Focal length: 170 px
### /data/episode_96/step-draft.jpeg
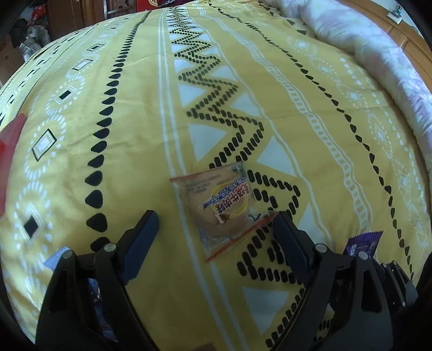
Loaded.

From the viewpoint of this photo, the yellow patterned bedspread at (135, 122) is 14.7 cm away.
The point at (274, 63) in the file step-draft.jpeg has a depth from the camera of 23.2 cm.
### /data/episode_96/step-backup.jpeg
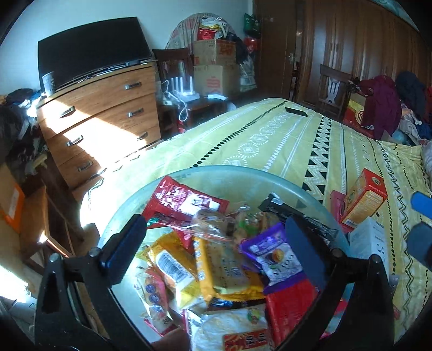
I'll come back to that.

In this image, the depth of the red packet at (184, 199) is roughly 23.0 cm.
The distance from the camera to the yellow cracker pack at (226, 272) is 14.2 cm.
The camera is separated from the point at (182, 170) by 28.2 cm.
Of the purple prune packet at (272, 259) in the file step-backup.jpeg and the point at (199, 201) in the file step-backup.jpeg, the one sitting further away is the point at (199, 201) in the file step-backup.jpeg.
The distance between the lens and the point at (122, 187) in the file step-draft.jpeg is 11.3 cm.
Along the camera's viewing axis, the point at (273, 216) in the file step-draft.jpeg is 11.4 cm out.
